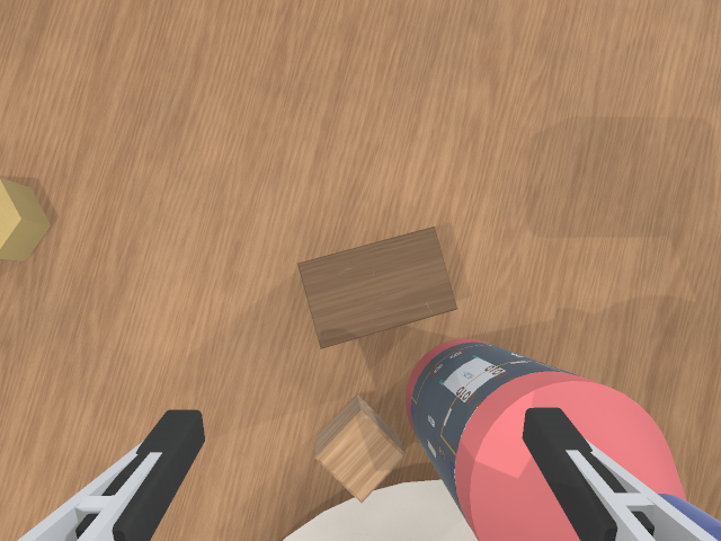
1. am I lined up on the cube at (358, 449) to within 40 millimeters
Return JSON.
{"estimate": false}
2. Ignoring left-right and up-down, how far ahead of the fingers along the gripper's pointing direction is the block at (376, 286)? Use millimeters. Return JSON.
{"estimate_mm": 91}
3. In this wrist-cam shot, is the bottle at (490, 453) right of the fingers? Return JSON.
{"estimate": true}
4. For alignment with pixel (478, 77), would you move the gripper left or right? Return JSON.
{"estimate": "right"}
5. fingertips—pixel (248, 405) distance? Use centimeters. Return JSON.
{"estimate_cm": 13.3}
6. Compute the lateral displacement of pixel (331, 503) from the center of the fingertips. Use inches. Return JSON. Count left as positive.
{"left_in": 0.6}
